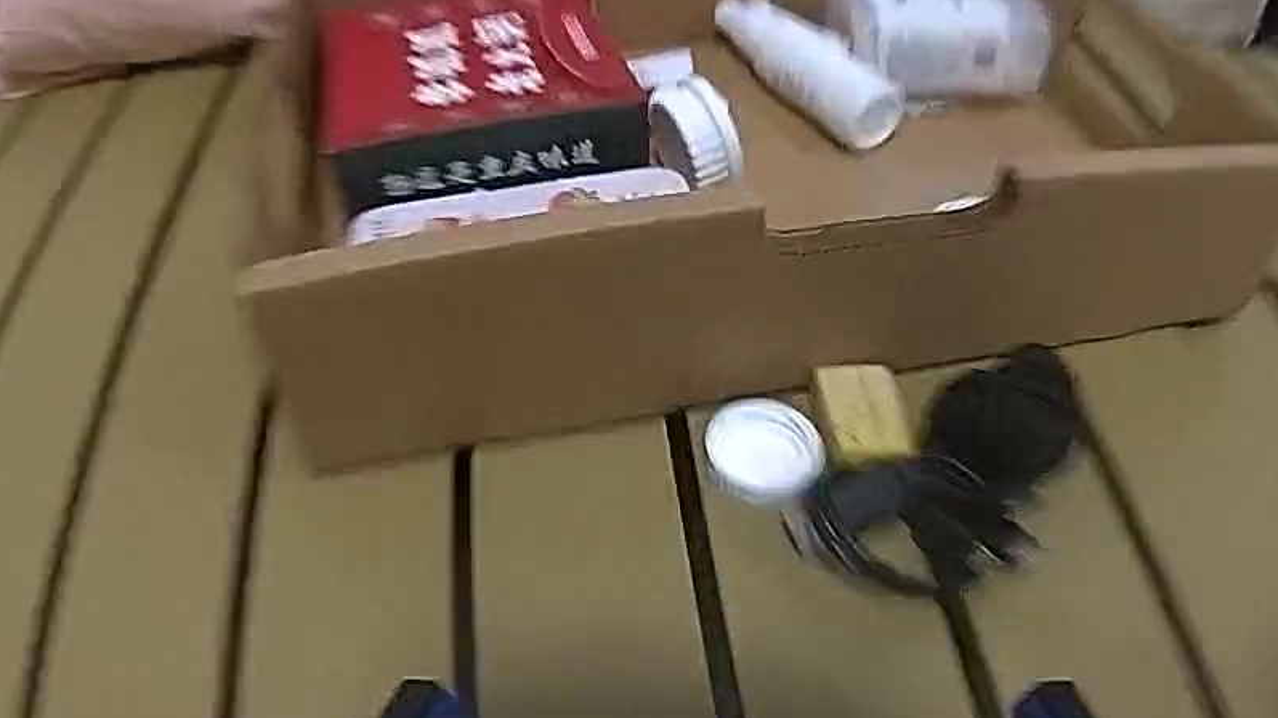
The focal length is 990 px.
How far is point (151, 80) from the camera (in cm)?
38.0
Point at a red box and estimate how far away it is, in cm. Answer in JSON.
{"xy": [470, 71], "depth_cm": 31.8}
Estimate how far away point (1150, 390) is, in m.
0.290
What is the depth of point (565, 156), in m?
0.307
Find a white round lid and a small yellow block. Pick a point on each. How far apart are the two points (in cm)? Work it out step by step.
White round lid: pixel (762, 447), depth ≈ 25.3 cm
Small yellow block: pixel (863, 411), depth ≈ 26.1 cm
Difference in the image plane ≈ 2.9 cm
Depth difference = 26.1 - 25.3 = 0.8 cm
Straight-line distance = √(difference in the image plane² + depth difference²) = √(2.9² + 0.8²) = 3.0 cm
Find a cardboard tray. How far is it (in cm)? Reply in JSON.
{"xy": [775, 319], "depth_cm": 25.1}
